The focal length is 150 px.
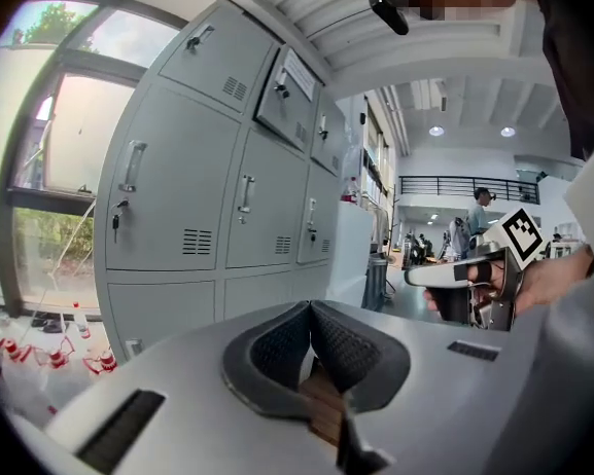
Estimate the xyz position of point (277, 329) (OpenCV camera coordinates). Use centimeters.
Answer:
(-1.1, 5.0, 7.8)

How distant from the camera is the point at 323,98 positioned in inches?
24.39

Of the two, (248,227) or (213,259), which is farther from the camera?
(248,227)

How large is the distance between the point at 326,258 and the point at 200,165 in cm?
68.2

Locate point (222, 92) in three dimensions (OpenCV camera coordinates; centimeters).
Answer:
(-21.4, -40.2, 30.7)

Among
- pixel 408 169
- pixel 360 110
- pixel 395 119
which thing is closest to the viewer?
pixel 360 110

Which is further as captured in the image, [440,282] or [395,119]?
[395,119]

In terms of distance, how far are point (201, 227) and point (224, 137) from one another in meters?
0.25

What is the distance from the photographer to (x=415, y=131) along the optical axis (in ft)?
13.41

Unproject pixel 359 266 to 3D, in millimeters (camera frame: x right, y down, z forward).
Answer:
(446, 214, 1052)

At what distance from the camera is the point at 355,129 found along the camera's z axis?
189.2 cm

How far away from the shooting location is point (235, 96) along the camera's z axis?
0.34 m

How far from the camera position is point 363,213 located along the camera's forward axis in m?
0.99

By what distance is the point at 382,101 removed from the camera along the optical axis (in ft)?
9.51

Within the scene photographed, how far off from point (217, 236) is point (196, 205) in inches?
3.88

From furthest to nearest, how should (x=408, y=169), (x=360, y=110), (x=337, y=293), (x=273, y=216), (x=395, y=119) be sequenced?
(x=408, y=169)
(x=395, y=119)
(x=360, y=110)
(x=337, y=293)
(x=273, y=216)

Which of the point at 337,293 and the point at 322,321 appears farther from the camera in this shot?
the point at 337,293

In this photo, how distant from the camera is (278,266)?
0.56 meters

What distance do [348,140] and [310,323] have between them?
4.039 ft

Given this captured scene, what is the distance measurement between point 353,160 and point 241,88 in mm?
963

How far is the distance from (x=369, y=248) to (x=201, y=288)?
1119 mm

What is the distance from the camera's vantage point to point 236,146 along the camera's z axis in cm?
38.0

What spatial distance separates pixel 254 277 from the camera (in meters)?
0.49
